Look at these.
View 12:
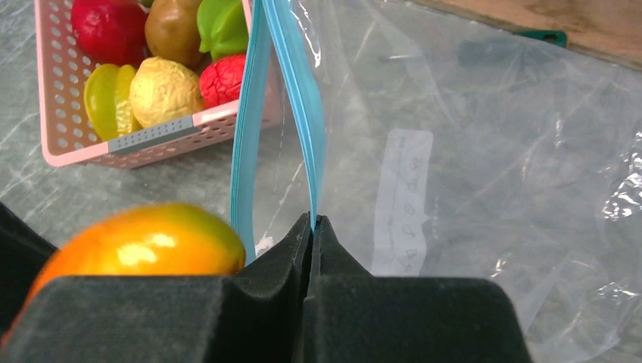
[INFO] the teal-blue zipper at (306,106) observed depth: 12.8 cm.
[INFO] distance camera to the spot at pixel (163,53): 32.9 cm.
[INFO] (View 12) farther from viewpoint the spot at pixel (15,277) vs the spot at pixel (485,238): The spot at pixel (485,238).
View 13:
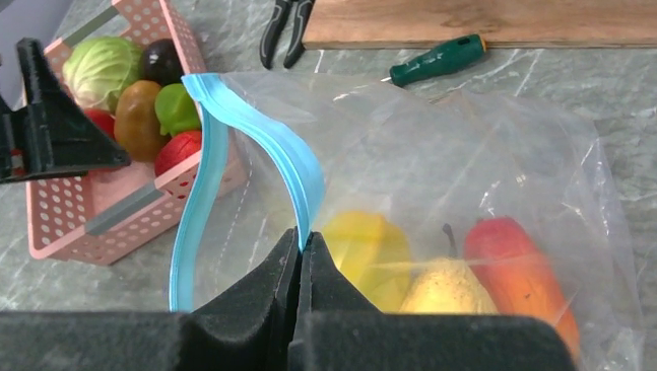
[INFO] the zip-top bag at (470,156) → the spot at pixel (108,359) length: 34.9 cm.
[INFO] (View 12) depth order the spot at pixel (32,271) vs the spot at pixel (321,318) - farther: The spot at pixel (32,271).
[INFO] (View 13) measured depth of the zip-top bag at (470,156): 35.3 cm.
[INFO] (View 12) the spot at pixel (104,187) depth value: 36.6 cm.
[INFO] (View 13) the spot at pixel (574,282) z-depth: 29.8 cm.
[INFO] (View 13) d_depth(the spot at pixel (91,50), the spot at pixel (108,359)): 46.6 cm.
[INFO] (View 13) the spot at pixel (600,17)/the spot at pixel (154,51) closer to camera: The spot at pixel (600,17).
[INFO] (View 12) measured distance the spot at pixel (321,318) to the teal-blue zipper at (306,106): 10.7 cm.
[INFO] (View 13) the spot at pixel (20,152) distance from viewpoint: 32.6 cm.
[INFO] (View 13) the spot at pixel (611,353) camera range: 29.0 cm.
